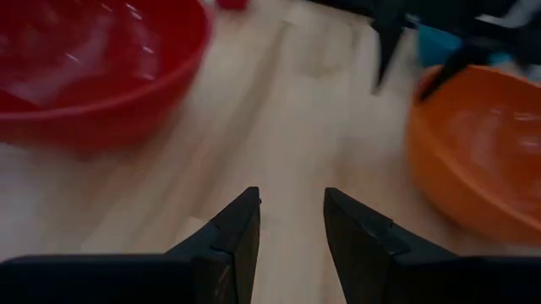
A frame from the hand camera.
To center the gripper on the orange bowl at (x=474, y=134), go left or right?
Right.
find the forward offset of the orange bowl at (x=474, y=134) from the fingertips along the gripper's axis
~20.9 cm.
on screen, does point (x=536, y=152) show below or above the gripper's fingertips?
Above.
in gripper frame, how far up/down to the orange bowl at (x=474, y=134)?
3.0 cm down.
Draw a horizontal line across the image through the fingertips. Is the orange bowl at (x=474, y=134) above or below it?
Above.
